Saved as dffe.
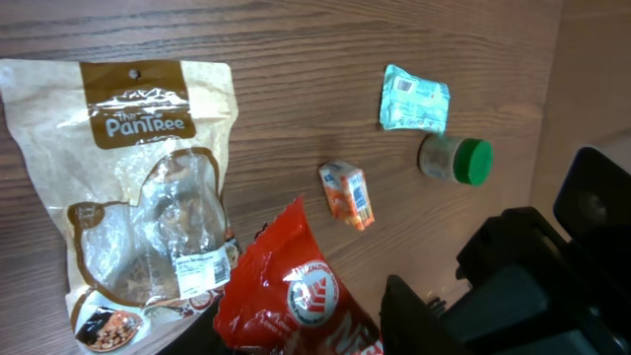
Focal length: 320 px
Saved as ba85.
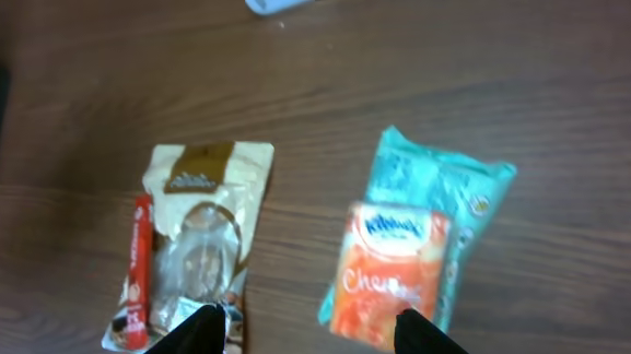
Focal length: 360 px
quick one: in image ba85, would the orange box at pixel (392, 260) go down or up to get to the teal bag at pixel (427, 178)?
up
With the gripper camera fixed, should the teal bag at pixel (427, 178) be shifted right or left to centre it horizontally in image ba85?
left
